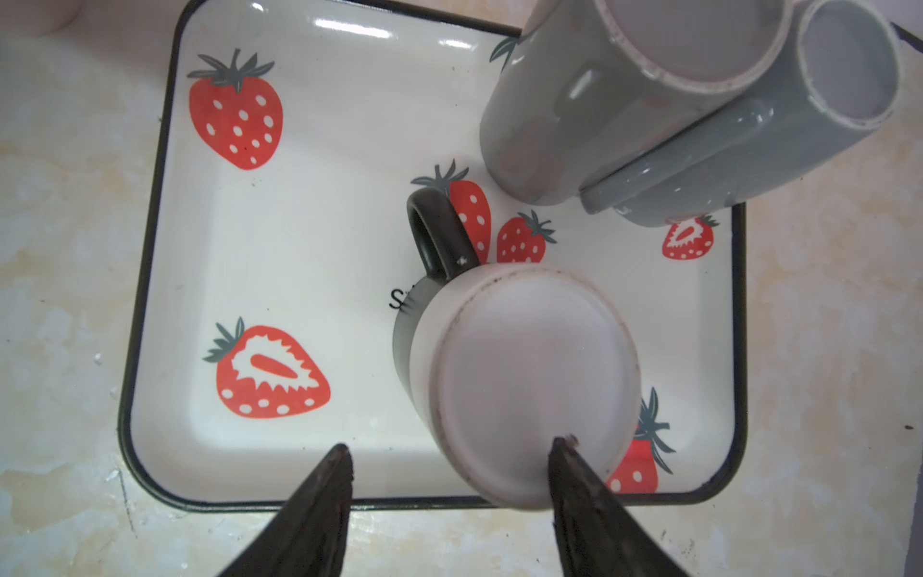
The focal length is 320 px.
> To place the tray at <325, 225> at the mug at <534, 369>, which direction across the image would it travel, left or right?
right
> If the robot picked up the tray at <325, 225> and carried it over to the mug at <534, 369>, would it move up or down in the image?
down
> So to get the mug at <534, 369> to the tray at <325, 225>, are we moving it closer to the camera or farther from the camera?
farther
